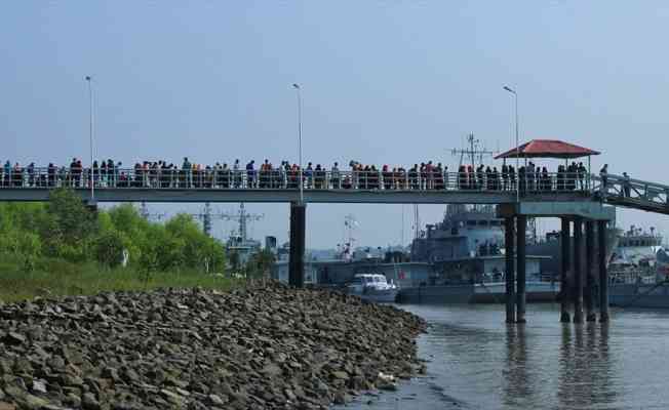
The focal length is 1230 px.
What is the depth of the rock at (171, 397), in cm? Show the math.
Edge pixels: (160, 389), (184, 404)
True size ≈ 45.8 cm
Size in pixels = √((184 - 160)² + (404 - 389)²) = 28 px
Distance = focal length · true size / size in pixels = 1230 · 45.8 / 28 = 2011.9 cm
